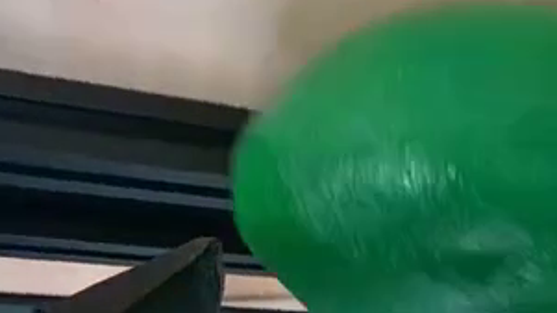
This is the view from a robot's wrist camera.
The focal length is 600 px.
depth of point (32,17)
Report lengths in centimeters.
~15 centimeters

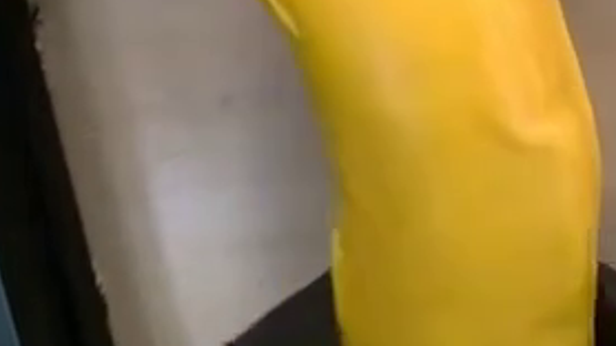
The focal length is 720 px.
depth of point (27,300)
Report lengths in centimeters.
~14 centimeters

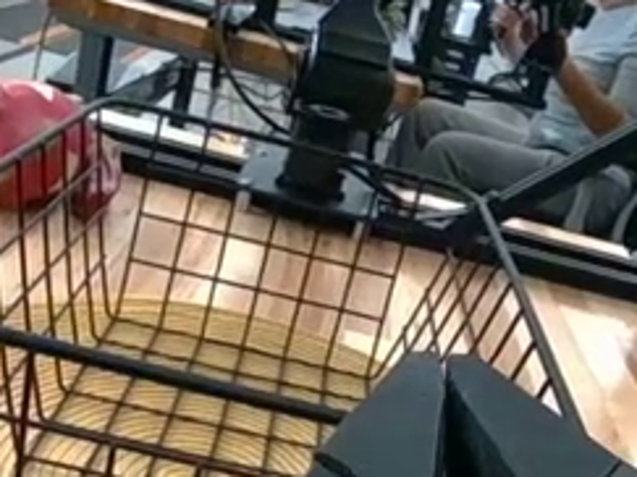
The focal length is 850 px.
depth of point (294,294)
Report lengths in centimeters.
~60 centimeters

